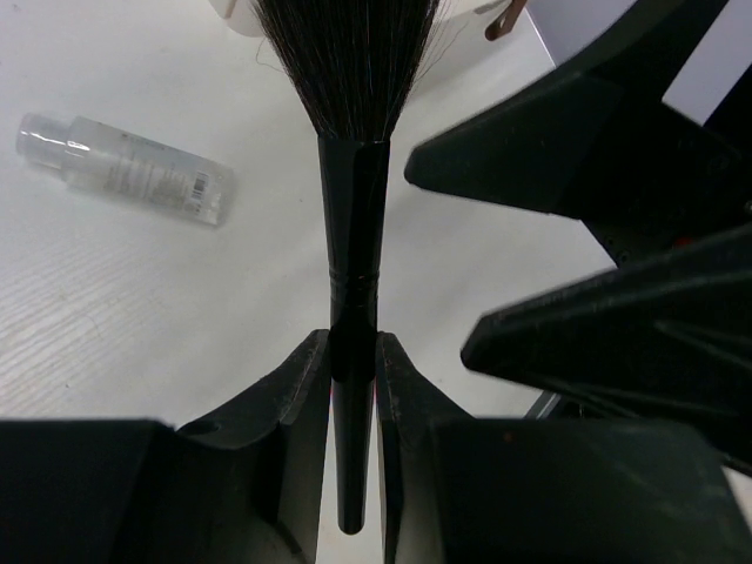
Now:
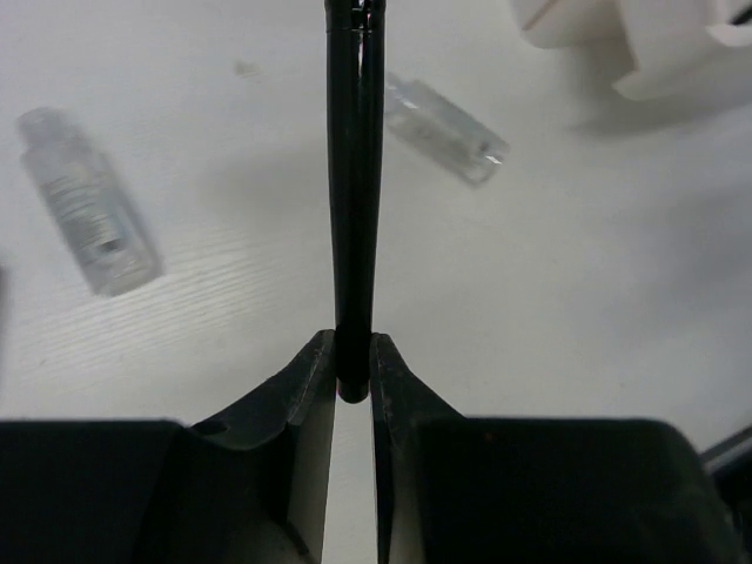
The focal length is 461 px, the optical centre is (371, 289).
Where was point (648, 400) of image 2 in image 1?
[467, 385]
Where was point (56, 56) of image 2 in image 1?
out of view
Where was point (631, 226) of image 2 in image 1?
[408, 214]
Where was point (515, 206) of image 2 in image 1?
[272, 232]
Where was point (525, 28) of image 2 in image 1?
[227, 16]
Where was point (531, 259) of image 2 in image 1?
[308, 286]
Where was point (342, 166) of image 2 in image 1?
moved
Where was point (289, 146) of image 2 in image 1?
out of view
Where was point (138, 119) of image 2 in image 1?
out of view
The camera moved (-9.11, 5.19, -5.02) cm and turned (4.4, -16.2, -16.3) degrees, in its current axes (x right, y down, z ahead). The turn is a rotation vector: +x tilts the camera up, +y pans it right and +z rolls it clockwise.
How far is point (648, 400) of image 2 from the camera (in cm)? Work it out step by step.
Same point in image 1: (467, 385)
Lens distortion: small
With the camera's turn undone = (467, 385) rotated by (-4.4, 16.2, 16.3) degrees = (576, 480)
Parallax in y = 480 - 400 = 80 px
Pixels from centre = 480 - 289 = 191 px
Depth = (focal length * move down - pixels from centre * move ahead) / parallax = (461 * 5.19 - 191 * (-5.02)) / 80 = (2392.59 - (-958.82)) / 80 = 3351.41 / 80 = 41.9 cm
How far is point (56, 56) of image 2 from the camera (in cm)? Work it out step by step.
Same point in image 1: out of view, so can't triangulate
Depth: about 31.2 cm
